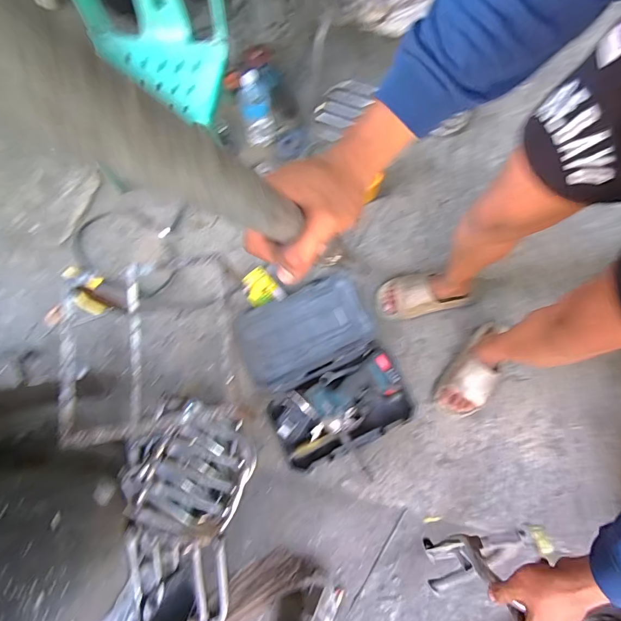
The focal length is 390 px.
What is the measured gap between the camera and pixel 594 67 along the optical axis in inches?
18.10

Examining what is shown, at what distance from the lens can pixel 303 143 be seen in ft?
4.350

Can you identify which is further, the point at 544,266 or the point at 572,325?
the point at 544,266

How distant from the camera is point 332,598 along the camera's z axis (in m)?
0.944

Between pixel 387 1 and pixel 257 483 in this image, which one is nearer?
pixel 257 483

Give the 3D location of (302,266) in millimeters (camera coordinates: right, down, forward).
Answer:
(-7, -35, 309)

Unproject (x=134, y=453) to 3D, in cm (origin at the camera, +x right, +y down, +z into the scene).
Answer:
(-45.2, 36.6, 99.3)

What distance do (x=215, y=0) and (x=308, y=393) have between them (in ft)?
4.112

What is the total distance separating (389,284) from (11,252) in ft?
3.771

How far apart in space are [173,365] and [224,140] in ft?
2.593

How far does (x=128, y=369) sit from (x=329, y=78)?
125.3cm

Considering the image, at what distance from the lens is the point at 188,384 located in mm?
1106

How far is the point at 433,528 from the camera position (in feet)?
3.273

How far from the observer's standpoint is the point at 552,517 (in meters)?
1.004

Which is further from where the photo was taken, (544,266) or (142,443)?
(544,266)

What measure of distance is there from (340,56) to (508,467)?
4.889 ft

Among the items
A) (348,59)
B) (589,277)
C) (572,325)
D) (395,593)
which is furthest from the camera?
(348,59)

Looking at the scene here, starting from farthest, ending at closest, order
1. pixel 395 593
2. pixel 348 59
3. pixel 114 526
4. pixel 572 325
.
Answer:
pixel 348 59 > pixel 395 593 > pixel 114 526 > pixel 572 325

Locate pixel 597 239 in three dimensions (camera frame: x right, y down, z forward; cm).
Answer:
(87.7, -21.6, 118.9)

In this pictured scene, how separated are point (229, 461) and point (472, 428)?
0.658 meters

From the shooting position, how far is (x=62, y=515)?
2.453 ft

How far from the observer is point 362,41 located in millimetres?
1460

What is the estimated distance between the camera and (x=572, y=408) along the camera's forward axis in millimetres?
1080
